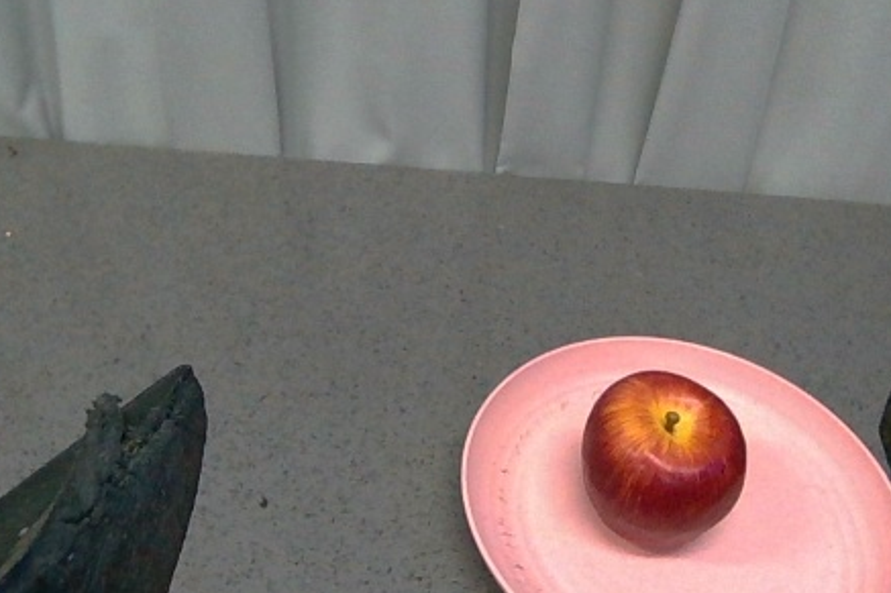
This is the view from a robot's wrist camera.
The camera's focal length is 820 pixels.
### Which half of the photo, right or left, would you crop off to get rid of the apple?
right

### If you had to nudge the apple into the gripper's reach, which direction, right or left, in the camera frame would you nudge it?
left

